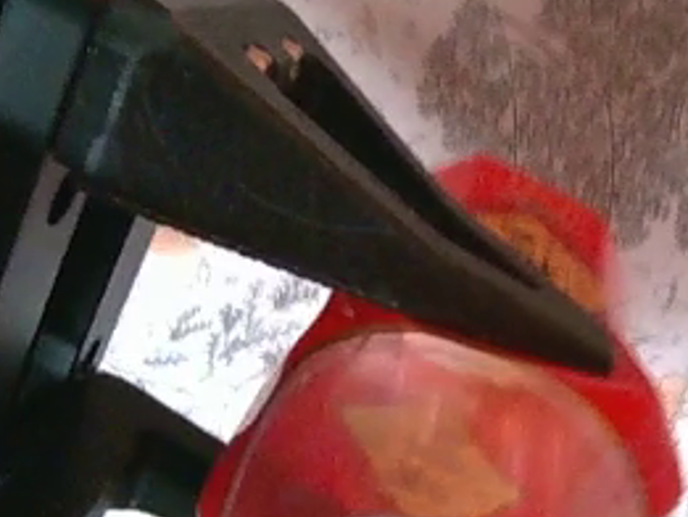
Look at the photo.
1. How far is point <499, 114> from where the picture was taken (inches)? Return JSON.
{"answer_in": 14.2}
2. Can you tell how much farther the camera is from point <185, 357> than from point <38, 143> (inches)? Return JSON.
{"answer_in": 10.2}
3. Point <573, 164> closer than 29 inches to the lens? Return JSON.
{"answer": true}
